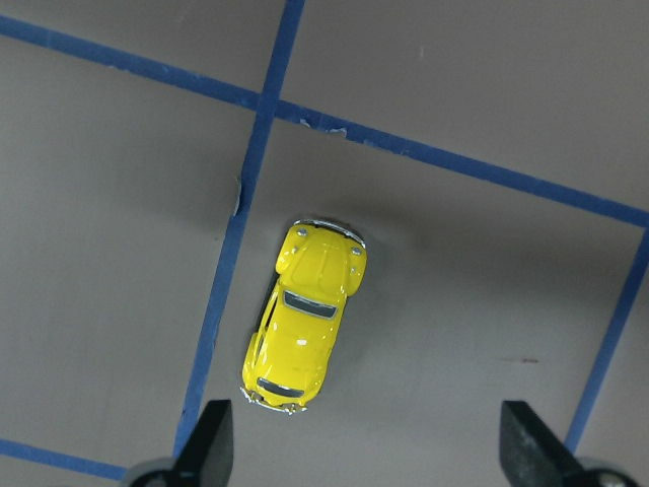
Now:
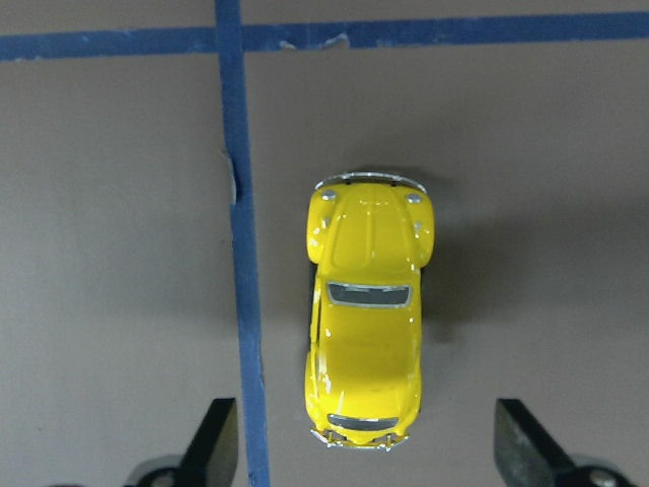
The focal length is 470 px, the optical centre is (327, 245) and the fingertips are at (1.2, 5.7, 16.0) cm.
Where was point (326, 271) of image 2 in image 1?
[285, 282]
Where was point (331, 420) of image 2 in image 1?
[258, 382]
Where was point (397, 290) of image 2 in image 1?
[327, 307]
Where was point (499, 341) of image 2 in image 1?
[384, 359]
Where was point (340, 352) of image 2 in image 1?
[279, 339]
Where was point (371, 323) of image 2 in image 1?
[305, 325]
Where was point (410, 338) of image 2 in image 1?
[327, 341]
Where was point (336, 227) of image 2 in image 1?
[300, 255]
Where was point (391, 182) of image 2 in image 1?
[345, 235]
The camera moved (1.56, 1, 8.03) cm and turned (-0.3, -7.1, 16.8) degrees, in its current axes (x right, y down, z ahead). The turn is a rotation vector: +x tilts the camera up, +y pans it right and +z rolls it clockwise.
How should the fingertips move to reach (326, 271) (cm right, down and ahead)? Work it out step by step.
In image 1: (285, 282)
Lens distortion: small
Without the rotation = (285, 282) rotated by (0.3, 7.1, -16.8) degrees = (355, 282)
Shift in x = 355 − 326 = 29 px
Pixels from centre = 355 − 327 = 28 px
Depth = (focal length × move right − pixels from centre × move ahead) ÷ shift = (470 × 1.56 − 28 × 8.03) ÷ 29 = (733.2 − 224.84) ÷ 29 = 508.36 ÷ 29 = 17.5 cm
Right of the camera = (x − centre x) × depth ÷ focal length = (326 − 327) × 17.5 ÷ 470 = 0.0 cm
Down from the camera = (y − centre y) × depth ÷ focal length = (271 − 245) × 17.5 ÷ 470 = 1.0 cm
Offset = (right, down, depth) − fingertips = (0.0, 1.0, 17.5) − (1.2, 5.7, 16.0) = (-1.2, -4.7, 1.5) cm
Is that point where the fingertips would close? no
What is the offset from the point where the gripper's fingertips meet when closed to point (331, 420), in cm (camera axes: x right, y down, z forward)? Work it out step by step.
In image 1: (258, 382)
Lens distortion: small
Without the rotation = (258, 382) rotated by (0.3, 7.1, -16.8) degrees = (358, 384)
Shift in y = 384 − 420 = -36 px
Pixels from centre = 384 − 245 = 139 px
Depth = (focal length × move down − pixels from centre × move ahead) ÷ shift = (470 × 1 − 139 × 8.03) ÷ (-36) = (470 − 1116.17) ÷ (-36) = -646.17 ÷ (-36) = 17.9 cm
Right of the camera = (x − centre x) × depth ÷ focal length = (331 − 327) × 17.9 ÷ 470 = 0.2 cm
Down from the camera = (y − centre y) × depth ÷ focal length = (420 − 245) × 17.9 ÷ 470 = 6.7 cm
Offset = (right, down, depth) − fingertips = (0.2, 6.7, 17.9) − (1.2, 5.7, 16.0) = (-1.0, 1.0, 1.9) cm
Is that point where the fingertips would close? no
